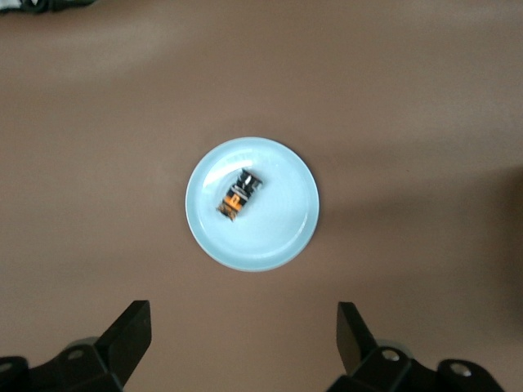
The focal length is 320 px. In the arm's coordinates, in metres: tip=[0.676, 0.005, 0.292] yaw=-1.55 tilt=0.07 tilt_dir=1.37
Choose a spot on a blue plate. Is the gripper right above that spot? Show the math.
Blue plate: at (274, 224)
Going straight down, the gripper lands at: (271, 228)
Error right in the picture ≈ 0.005 m
Error up in the picture ≈ 0.005 m
Picture right, in the arm's axes = (cos(yaw), sin(yaw)) = (cos(-1.55), sin(-1.55)) = (0.021, -1.000)
Picture up, in the arm's axes = (-sin(yaw), cos(yaw)) = (1.000, 0.021)
Move = error right × picture right + error up × picture up = 0.005 × (0.021, -1.000) + 0.005 × (1.000, 0.021) = (0.005, -0.005) m
New position = tip + move = (0.676, 0.005) + (0.005, -0.005) = (0.681, 0.000) m
Length of the move = √(0.005² + (-0.005)²) = 0.007 m
Lined up (within 0.02 m)? 0.007 < 0.02, so yes
